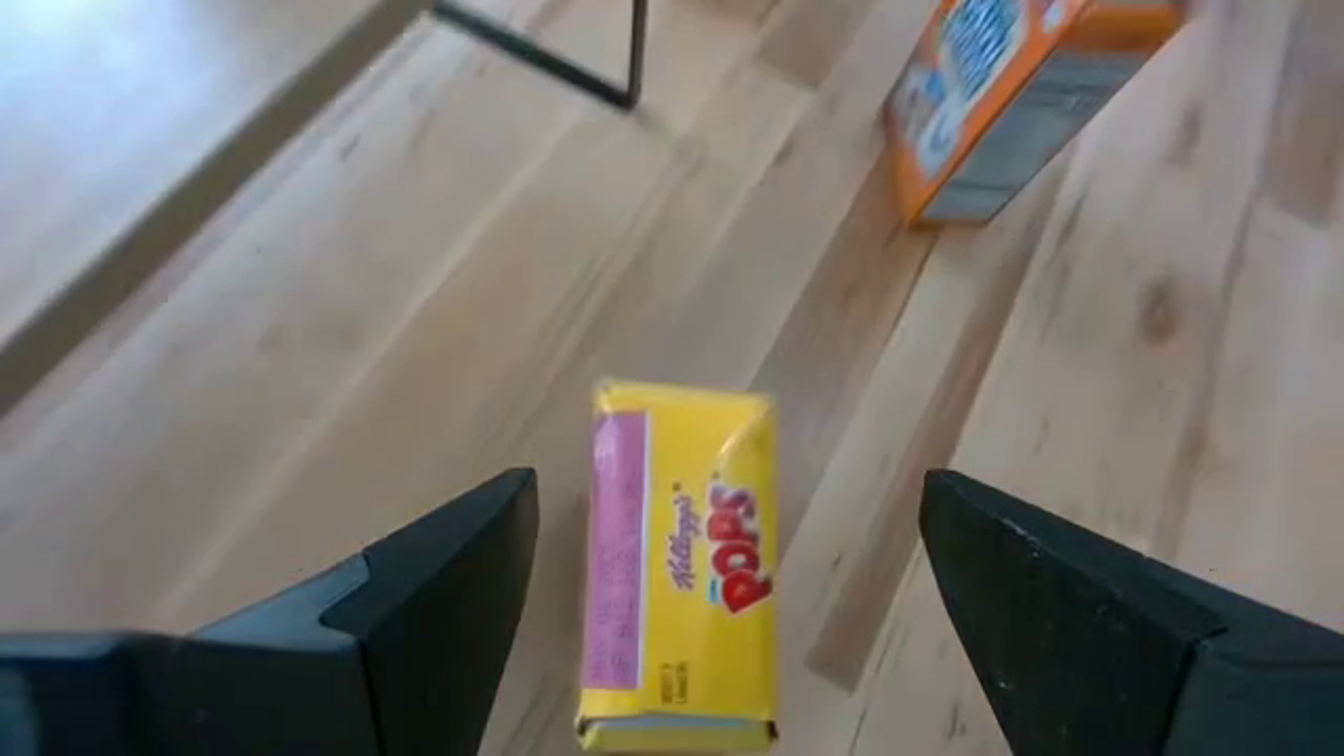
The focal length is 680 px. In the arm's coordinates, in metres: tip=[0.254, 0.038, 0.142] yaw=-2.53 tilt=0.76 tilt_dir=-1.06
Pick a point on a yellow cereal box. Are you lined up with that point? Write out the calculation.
Yellow cereal box: at (679, 612)
Where the gripper would land, going straight down: (713, 537)
Error right in the picture ≈ -0.008 m
Error up in the picture ≈ -0.014 m
Picture right, in the arm's axes = (cos(yaw), sin(yaw)) = (cos(-2.53), sin(-2.53)) = (-0.819, -0.574)
Picture up, in the arm's axes = (-sin(yaw), cos(yaw)) = (0.574, -0.819)
Move = error right × picture right + error up × picture up = -0.008 × (-0.819, -0.574) + (-0.014) × (0.574, -0.819) = (-0.001, 0.016) m
Goal = tip + move = (0.254, 0.038) + (-0.001, 0.016) = (0.253, 0.054) m
Distance to move = √((-0.001)² + 0.016²) = 0.016 m
Lined up (within 0.02 m)? 0.016 < 0.02, so yes
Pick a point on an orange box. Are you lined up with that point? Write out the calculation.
Orange box: at (1019, 66)
Where the gripper would land, going straight down: (713, 537)
Error right in the picture ≈ 0.118 m
Error up in the picture ≈ 0.173 m
Picture right, in the arm's axes = (cos(yaw), sin(yaw)) = (cos(-2.53), sin(-2.53)) = (-0.819, -0.574)
Picture up, in the arm's axes = (-sin(yaw), cos(yaw)) = (0.574, -0.819)
Move = error right × picture right + error up × picture up = 0.118 × (-0.819, -0.574) + 0.173 × (0.574, -0.819) = (0.003, -0.209) m
Goal = tip + move = (0.254, 0.038) + (0.003, -0.209) = (0.257, -0.171) m
Distance to move = √(0.003² + (-0.209)²) = 0.209 m
Lined up (within 0.02 m)? 0.209 ≥ 0.02, so no
